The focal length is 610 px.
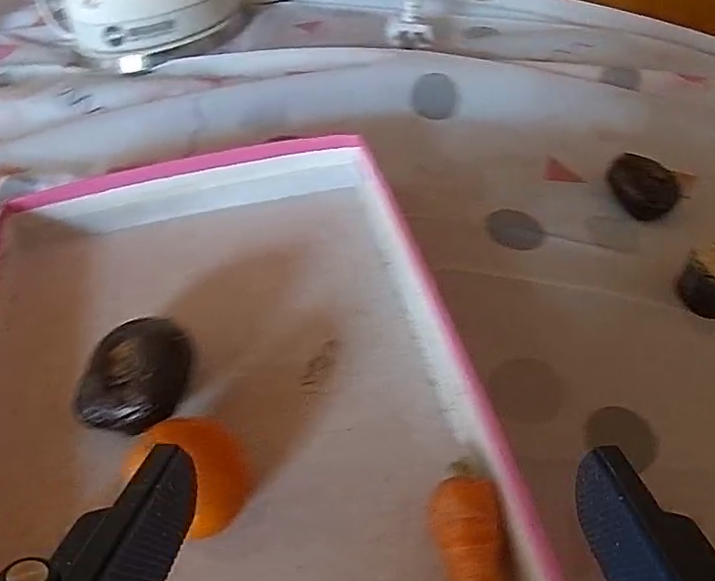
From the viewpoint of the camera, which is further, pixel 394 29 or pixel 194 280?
pixel 394 29

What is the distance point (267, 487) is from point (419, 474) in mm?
52

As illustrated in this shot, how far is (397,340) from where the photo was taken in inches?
9.39

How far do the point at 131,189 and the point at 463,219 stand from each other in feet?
0.536

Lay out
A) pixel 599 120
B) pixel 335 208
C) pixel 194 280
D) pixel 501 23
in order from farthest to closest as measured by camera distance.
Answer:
pixel 501 23 → pixel 599 120 → pixel 335 208 → pixel 194 280

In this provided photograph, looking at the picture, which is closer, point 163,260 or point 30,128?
point 163,260

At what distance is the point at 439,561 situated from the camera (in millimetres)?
177

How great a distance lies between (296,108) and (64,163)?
0.483ft

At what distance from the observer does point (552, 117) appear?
35.7 cm

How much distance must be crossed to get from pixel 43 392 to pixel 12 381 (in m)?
0.018

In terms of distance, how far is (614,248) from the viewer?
28.3 centimetres

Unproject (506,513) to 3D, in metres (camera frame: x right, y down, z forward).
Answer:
(0.044, 0.067, 0.169)

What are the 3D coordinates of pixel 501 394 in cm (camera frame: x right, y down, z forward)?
(5.5, 4.0, 22.4)

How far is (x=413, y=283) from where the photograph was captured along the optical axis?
0.233 metres

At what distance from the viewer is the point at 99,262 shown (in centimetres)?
27.1

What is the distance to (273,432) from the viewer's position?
211mm

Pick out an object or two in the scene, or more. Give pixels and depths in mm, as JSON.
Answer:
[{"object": "carrot", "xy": [475, 547], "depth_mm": 164}, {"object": "table", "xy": [588, 153], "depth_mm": 341}, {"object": "pink tray", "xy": [324, 324], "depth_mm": 245}]

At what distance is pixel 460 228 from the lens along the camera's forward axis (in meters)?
0.286
